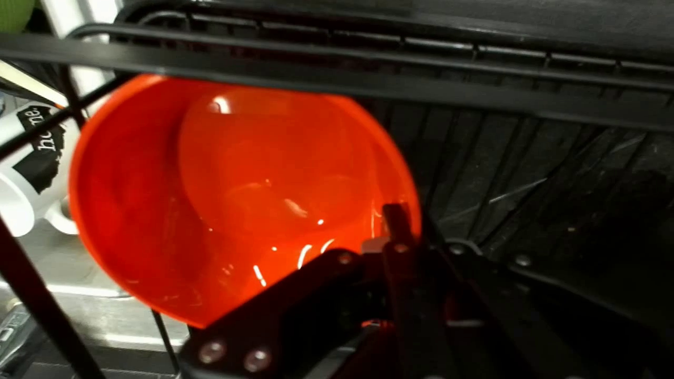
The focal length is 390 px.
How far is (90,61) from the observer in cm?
8.1

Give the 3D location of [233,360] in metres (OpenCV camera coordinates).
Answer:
(-0.022, 0.036, 0.081)

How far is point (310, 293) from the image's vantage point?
0.332 feet

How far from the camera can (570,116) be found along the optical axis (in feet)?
0.272

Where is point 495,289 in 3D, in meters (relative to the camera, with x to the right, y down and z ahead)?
(0.040, 0.025, 0.098)

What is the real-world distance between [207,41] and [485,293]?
0.358 feet

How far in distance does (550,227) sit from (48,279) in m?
0.415

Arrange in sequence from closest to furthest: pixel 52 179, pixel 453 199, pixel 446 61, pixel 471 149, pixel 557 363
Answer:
pixel 557 363
pixel 446 61
pixel 471 149
pixel 453 199
pixel 52 179

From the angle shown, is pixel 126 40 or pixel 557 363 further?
pixel 126 40

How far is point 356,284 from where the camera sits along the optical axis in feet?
0.382

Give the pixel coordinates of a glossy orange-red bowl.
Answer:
(274, 158)

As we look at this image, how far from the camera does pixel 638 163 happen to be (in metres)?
0.193

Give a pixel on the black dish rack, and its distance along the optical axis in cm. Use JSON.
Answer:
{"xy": [474, 103], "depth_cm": 8.1}

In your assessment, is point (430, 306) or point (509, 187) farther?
point (509, 187)

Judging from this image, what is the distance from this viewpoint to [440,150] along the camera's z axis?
0.657 ft

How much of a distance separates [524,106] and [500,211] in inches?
6.11

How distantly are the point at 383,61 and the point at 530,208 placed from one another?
14.4 cm

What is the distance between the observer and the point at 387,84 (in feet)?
0.269

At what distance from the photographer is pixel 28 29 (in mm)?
316
